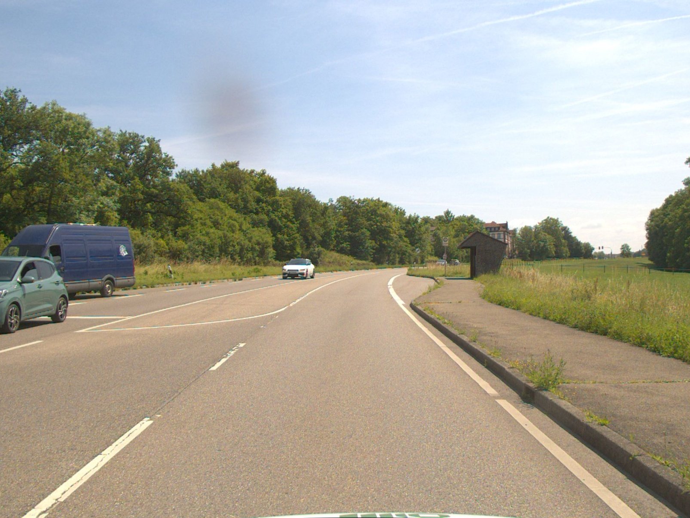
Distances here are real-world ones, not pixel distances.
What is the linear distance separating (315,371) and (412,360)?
1749 mm

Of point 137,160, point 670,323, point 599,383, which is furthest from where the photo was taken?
point 137,160

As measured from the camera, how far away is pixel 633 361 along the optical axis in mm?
8949

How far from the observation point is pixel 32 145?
178ft

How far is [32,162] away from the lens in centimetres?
4594

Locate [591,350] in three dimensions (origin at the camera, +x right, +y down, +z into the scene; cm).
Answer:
(360, 126, 1008)

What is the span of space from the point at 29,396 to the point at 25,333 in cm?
734

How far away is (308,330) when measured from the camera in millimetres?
15047

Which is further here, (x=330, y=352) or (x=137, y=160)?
(x=137, y=160)

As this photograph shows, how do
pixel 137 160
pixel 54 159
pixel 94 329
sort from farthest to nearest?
pixel 137 160
pixel 54 159
pixel 94 329

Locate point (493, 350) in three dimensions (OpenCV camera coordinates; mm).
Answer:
(2199, 1286, 10247)

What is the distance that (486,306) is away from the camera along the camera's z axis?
63.1 ft

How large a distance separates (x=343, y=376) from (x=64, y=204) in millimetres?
48457

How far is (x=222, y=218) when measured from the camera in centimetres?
7261

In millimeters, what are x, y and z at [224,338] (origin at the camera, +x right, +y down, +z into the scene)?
(-2310, 1454, 13465)

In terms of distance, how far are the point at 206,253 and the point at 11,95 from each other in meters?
23.3

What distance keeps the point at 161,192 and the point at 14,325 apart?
4954 cm

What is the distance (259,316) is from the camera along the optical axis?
18.7m

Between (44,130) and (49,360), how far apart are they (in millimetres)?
42631

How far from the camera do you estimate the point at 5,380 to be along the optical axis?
8770mm

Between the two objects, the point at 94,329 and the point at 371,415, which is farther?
the point at 94,329

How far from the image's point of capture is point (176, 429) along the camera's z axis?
644 cm

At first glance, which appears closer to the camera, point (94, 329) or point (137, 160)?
point (94, 329)
